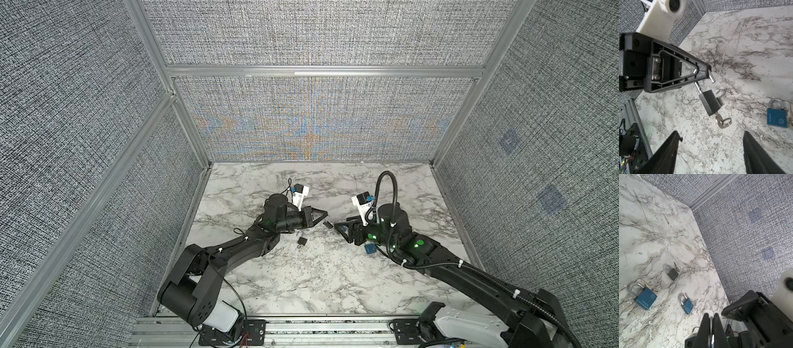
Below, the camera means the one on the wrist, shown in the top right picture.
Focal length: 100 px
the blue padlock @ (776, 116) or the marble table @ (775, 54) farther away ... The marble table
the blue padlock @ (776, 116) tip-to-tip length ... 2.4 in
